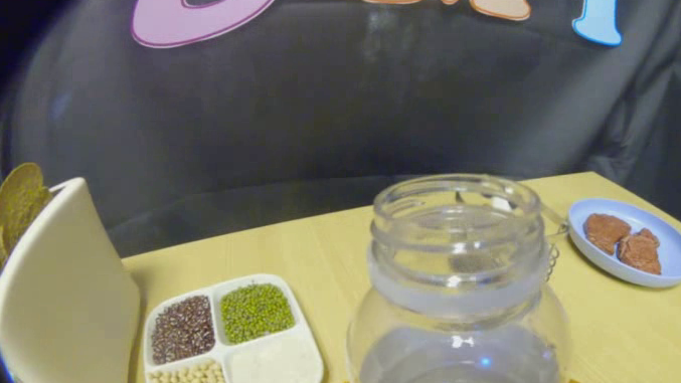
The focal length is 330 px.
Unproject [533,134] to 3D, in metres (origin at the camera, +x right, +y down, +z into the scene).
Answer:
(0.364, -0.145, 0.563)

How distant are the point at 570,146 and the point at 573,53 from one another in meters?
0.244

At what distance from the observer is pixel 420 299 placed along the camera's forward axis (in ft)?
0.215

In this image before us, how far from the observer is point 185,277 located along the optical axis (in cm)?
28.9

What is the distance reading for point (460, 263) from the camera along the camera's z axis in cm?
6.2

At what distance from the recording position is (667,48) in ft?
1.726

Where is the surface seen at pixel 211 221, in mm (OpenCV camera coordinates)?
(-212, 43, 504)

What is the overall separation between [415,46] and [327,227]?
339mm

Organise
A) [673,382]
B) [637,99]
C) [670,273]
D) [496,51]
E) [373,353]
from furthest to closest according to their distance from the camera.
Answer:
[637,99]
[496,51]
[670,273]
[673,382]
[373,353]

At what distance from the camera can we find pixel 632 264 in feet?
0.817

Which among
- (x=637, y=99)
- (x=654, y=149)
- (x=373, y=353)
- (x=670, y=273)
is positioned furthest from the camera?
(x=654, y=149)

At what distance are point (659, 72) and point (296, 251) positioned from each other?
41.85 inches

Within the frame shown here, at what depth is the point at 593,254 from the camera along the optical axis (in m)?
0.271

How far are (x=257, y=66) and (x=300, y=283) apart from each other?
343 mm

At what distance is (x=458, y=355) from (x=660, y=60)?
1084 mm

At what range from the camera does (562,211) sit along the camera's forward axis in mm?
390

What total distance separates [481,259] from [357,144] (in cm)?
46.2

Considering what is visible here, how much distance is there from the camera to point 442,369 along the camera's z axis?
0.215ft

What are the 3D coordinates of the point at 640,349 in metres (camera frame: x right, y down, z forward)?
(0.250, 0.155, 0.164)

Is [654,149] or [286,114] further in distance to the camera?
[654,149]

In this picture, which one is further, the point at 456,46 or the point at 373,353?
the point at 456,46

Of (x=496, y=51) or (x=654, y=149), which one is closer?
(x=496, y=51)

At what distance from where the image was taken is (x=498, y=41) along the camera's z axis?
0.478 metres
